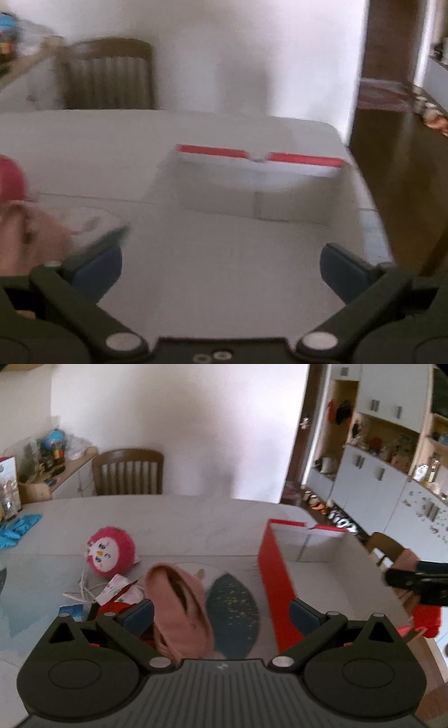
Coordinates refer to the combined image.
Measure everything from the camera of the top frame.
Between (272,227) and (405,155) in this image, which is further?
(405,155)

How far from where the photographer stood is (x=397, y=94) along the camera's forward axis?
8.548ft

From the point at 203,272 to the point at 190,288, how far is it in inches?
1.10

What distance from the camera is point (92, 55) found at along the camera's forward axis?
47.91 inches

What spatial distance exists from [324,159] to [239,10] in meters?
1.00

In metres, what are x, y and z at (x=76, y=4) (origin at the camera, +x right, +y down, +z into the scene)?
(-0.622, -0.736, 1.157)

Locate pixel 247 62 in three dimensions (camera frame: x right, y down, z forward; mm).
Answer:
(95, -483, 1293)

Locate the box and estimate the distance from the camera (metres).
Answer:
(263, 216), 0.448 metres

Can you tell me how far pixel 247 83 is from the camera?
1347 mm

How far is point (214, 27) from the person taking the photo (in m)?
1.21

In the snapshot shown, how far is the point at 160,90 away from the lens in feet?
4.55

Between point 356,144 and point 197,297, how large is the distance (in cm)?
193.5

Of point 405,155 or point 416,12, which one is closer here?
point 405,155

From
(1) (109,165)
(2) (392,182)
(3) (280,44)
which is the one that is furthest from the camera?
(2) (392,182)

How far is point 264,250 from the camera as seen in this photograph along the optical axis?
16.07 inches

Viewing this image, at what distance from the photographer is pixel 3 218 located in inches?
14.14

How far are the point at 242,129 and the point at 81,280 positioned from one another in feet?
1.91

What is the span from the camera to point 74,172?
54.9 cm
